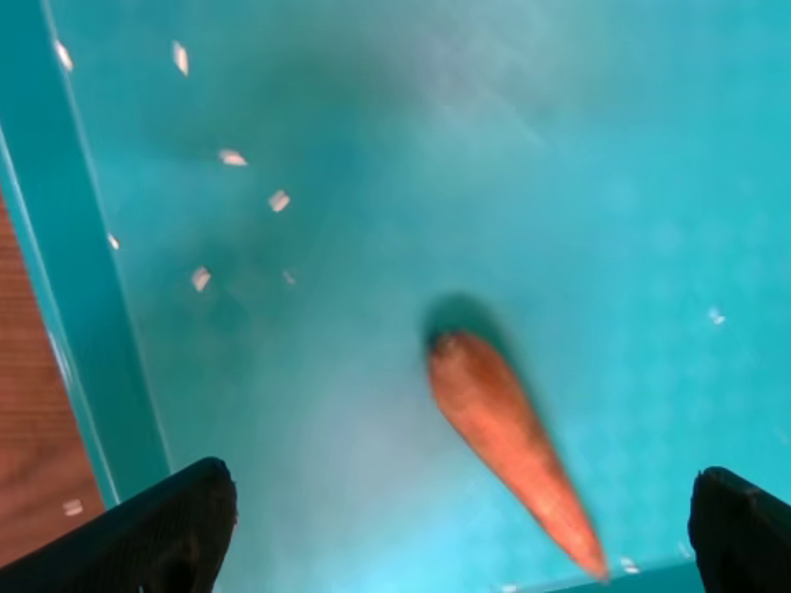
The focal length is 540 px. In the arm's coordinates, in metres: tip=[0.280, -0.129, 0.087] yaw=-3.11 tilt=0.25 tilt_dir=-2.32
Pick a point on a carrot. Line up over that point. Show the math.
Carrot: at (480, 396)
Where the gripper would land: (414, 323)
Offset right in the image ≈ 0.019 m
Offset up in the image ≈ -0.021 m
Image right, in the arm's axes = (cos(yaw), sin(yaw)) = (cos(-3.11), sin(-3.11)) = (-1.000, -0.032)
Image up, in the arm's axes = (-sin(yaw), cos(yaw)) = (0.032, -1.000)
Move = offset right * image right + offset up * image up = 0.019 * (-1.000, -0.032) + (-0.021) * (0.032, -1.000) = (-0.020, 0.020) m
Target = tip + move = (0.280, -0.129) + (-0.020, 0.020) = (0.260, -0.109) m
Length of the move = sqrt((-0.020)^2 + 0.020^2) = 0.028 m
Lined up before the move (within 0.02 m)? 0.028 >= 0.02, so no
